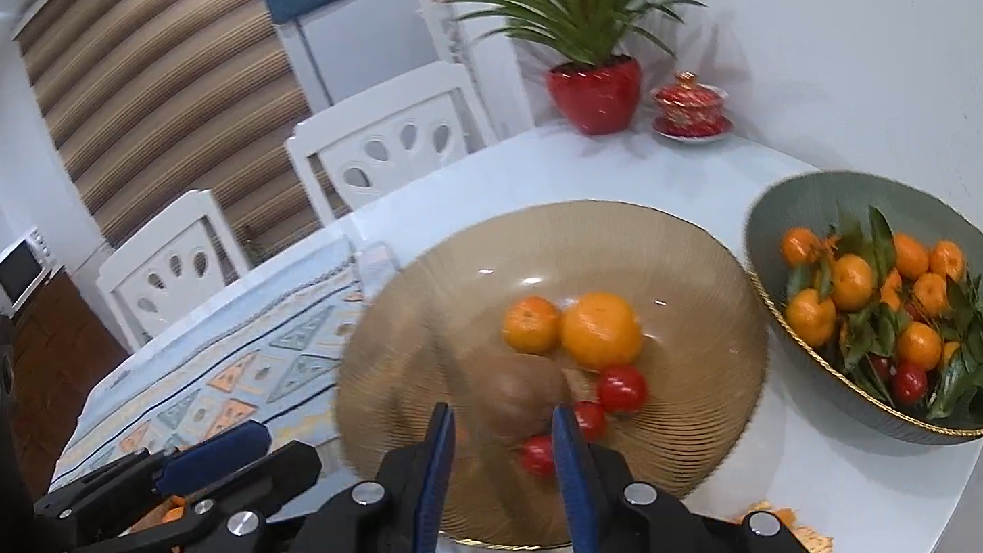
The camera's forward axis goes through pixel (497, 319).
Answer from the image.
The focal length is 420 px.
Where would the tangerine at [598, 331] be in the camera's coordinate system (x right, y down, z forward)? Give x, y, z in m.

0.063, 0.012, 0.262

